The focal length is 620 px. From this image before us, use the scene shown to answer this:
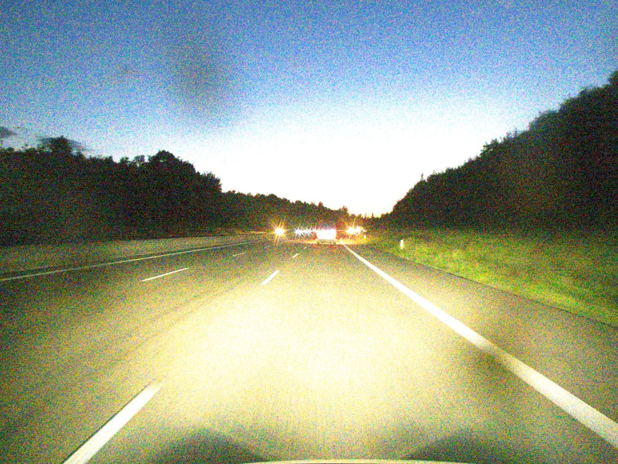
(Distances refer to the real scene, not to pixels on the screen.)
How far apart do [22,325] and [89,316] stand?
132cm

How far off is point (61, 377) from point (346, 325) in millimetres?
4872

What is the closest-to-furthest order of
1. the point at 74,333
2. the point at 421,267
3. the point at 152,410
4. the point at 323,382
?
the point at 152,410, the point at 323,382, the point at 74,333, the point at 421,267

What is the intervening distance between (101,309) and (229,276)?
333 inches

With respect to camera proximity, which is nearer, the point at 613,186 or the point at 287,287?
the point at 287,287

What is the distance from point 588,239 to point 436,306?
11.1 metres

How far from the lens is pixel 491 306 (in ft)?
42.8

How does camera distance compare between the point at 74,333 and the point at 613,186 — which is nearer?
the point at 74,333

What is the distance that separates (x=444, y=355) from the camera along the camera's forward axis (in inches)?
304

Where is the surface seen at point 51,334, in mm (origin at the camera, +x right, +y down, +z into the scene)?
(-3615, 1371, 8898)

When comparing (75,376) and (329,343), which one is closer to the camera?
(75,376)

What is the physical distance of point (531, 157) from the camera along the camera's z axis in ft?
181

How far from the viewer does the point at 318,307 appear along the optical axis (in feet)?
40.3

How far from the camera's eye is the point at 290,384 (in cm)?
622

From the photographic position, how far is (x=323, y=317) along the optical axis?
1102cm

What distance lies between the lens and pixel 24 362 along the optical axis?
7.08m

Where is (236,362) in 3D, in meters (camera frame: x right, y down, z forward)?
(-0.83, 1.42, 7.16)

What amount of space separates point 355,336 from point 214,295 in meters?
5.96

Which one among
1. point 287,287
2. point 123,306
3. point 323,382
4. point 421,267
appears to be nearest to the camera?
point 323,382

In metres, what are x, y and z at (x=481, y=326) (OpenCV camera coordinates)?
(2.84, 1.48, 10.17)

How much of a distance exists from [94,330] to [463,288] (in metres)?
10.7

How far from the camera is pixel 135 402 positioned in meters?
5.50

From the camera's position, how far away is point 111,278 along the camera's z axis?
1830cm
